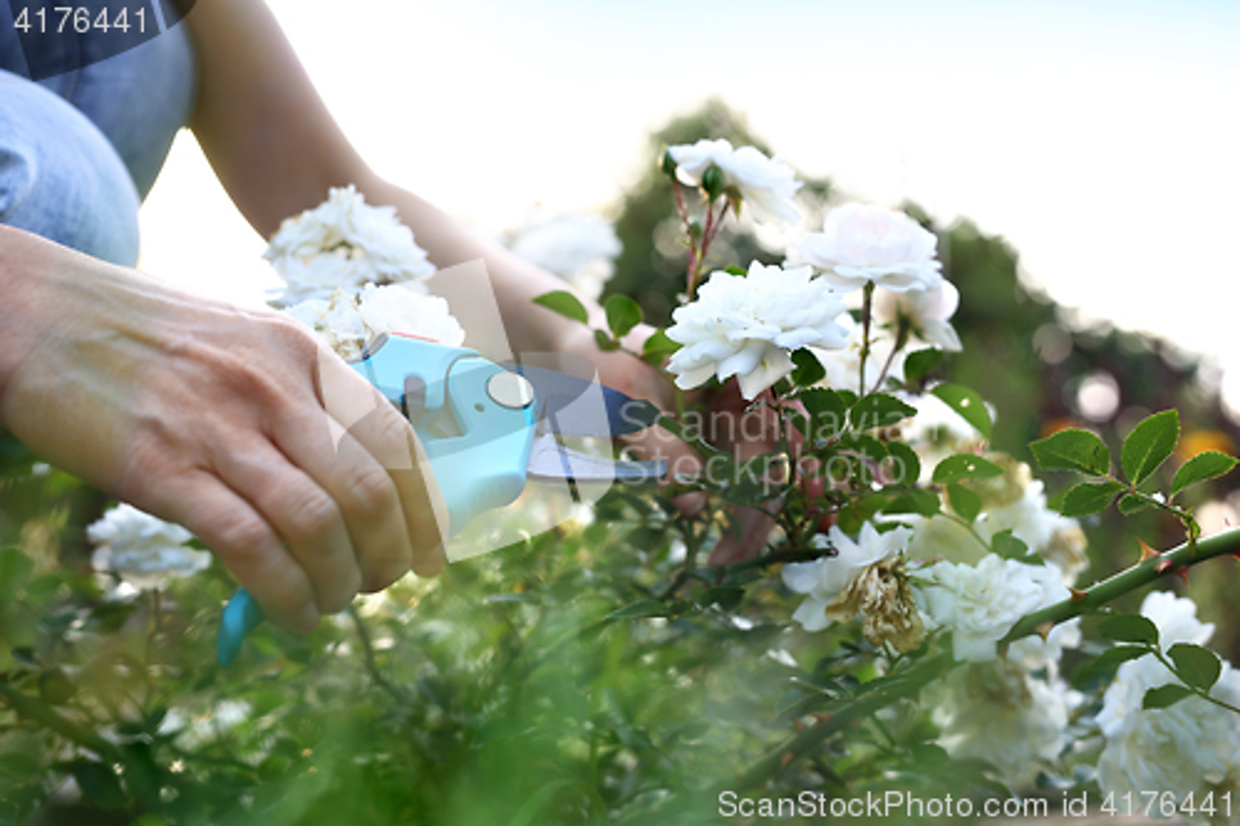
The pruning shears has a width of 65 mm.
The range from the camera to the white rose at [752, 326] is 345 mm.
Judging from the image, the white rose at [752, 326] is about 67 mm long.
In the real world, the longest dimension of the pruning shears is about 182 mm.
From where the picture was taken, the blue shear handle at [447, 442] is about 357 mm away.
